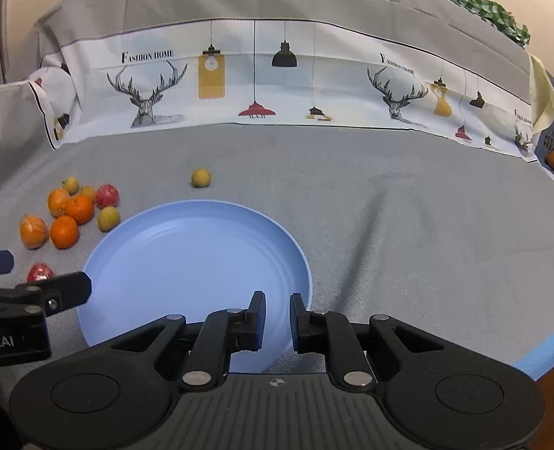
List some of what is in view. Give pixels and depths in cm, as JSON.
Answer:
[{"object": "plate", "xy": [192, 260], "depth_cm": 25.1}]

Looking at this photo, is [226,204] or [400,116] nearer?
[226,204]

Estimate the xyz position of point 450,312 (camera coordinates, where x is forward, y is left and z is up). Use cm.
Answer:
(22.2, -17.1, -8.5)

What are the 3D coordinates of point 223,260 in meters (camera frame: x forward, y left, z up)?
(0.254, 0.050, -0.033)

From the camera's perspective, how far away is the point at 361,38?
0.531m

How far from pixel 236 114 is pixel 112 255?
0.427 m

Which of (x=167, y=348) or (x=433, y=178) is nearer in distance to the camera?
(x=167, y=348)

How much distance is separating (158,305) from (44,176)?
0.366 metres

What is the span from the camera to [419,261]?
0.273 metres

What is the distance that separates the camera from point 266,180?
14.67 inches

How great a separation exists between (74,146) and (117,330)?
446 mm

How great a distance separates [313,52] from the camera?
1.776 ft

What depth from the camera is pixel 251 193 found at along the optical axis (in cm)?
35.0

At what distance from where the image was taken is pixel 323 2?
48.3 centimetres

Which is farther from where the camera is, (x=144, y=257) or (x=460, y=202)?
(x=460, y=202)

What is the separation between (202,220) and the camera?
0.925 feet

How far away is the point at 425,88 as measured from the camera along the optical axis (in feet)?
1.970

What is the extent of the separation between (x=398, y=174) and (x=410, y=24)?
0.486 m
